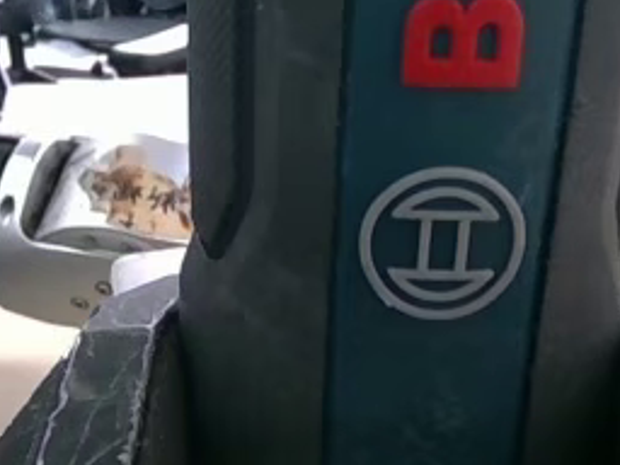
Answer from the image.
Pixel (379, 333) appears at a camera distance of 6.8 centimeters.
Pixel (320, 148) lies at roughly 6.4 centimeters from the camera.
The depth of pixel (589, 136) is 6.4 centimeters.
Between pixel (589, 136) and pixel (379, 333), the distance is 2.0 centimeters.
